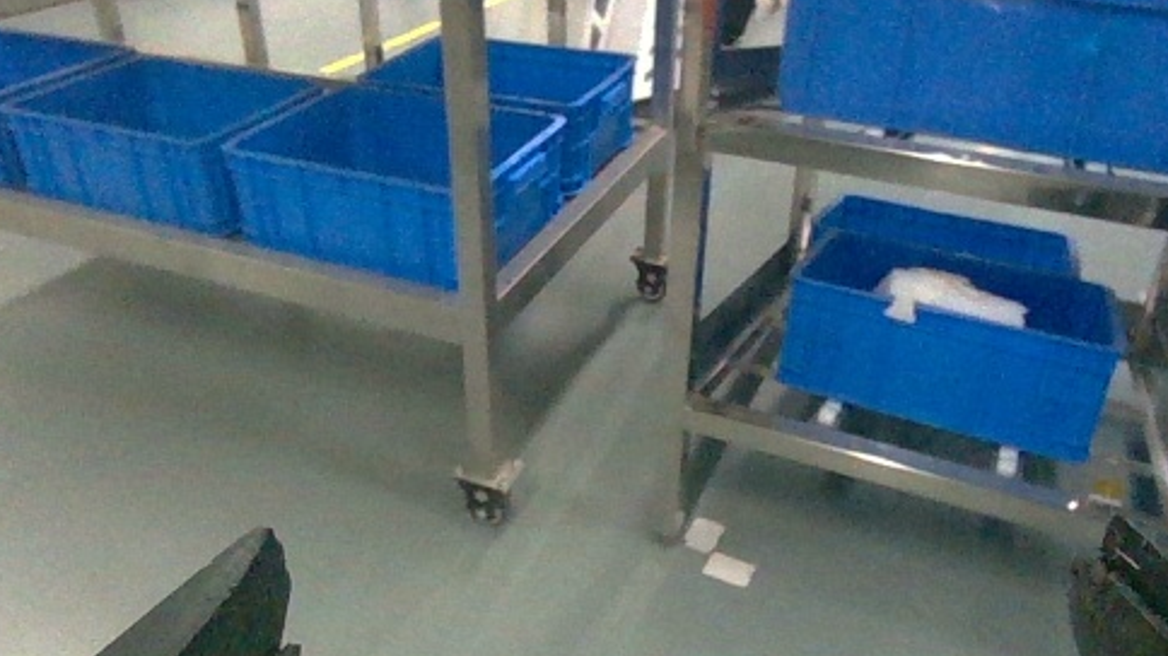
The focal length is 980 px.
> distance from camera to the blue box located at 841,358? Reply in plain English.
The estimated depth of the blue box located at 841,358 from the camera is 1.35 m.
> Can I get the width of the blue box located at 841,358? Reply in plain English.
In reality, the blue box located at 841,358 is 0.40 m wide.
